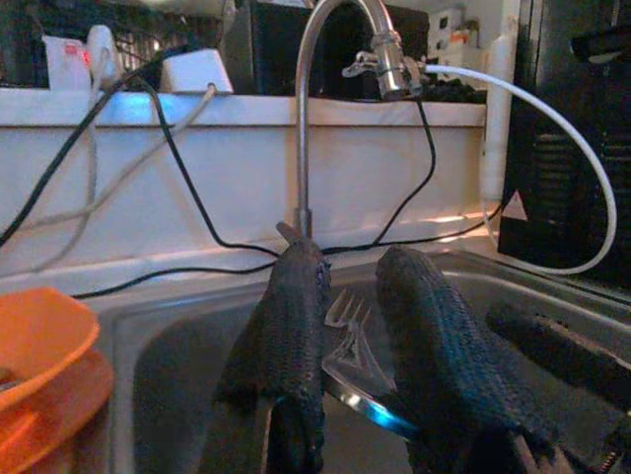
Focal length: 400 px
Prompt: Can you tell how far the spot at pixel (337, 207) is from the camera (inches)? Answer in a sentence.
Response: The camera is separated from the spot at pixel (337, 207) by 24.8 inches.

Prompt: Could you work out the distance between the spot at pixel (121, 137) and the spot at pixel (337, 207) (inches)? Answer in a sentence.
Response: The distance of the spot at pixel (121, 137) from the spot at pixel (337, 207) is about 12.5 inches.

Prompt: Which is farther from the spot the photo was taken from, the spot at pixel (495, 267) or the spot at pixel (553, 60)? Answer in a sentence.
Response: In terms of distance to the camera, between the spot at pixel (495, 267) and the spot at pixel (553, 60) the larger belongs to the spot at pixel (495, 267).

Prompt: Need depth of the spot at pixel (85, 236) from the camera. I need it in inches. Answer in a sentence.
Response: The depth of the spot at pixel (85, 236) is 18.8 inches.

